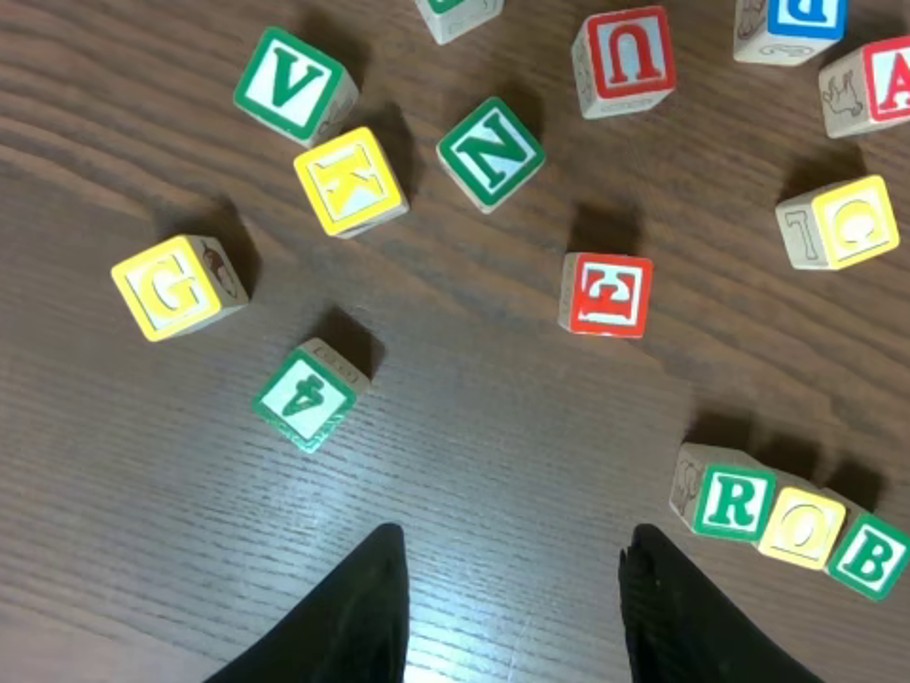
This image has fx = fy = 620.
Operator: So, are my fingers currently right of the small green-lettered wooden cube at (306, 399)? (yes/no)
Robot: Yes.
Operator: In the camera image, which side of the hand is the yellow-faced cube at (344, 169) on: right or left?
Robot: Left.
Operator: Does pushing the gripper 0.4 m ahead make its fingertips undershoot the yellow-faced cube at (344, 169)? (yes/no)
Robot: No.
